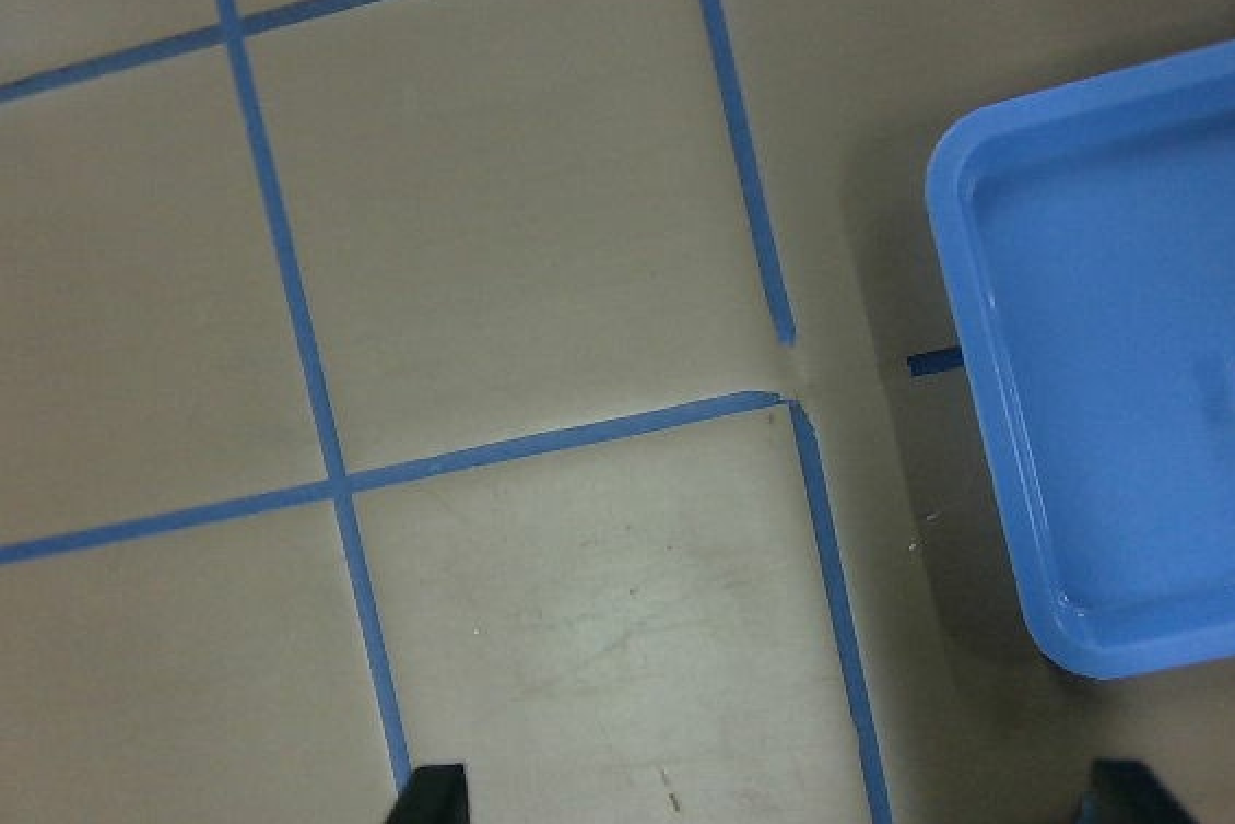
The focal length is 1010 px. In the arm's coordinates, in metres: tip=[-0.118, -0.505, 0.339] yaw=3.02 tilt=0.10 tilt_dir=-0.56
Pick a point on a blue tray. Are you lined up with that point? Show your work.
Blue tray: pixel (1159, 221)
Where the gripper would land: (792, 481)
Gap right in the picture ≈ 0.173 m
Gap up in the picture ≈ 0.125 m
Picture right, in the arm's axes = (cos(yaw), sin(yaw)) = (cos(3.02), sin(3.02)) = (-0.993, 0.121)
Picture up, in the arm's axes = (-sin(yaw), cos(yaw)) = (-0.121, -0.993)
Move = gap right * picture right + gap up * picture up = 0.173 * (-0.993, 0.121) + 0.125 * (-0.121, -0.993) = (-0.187, -0.103) m
New position = tip + move = (-0.118, -0.505) + (-0.187, -0.103) = (-0.305, -0.608) m
Length of the move = sqrt((-0.187)^2 + (-0.103)^2) = 0.213 m
Lined up (within 0.02 m)? 0.213 >= 0.02, so no
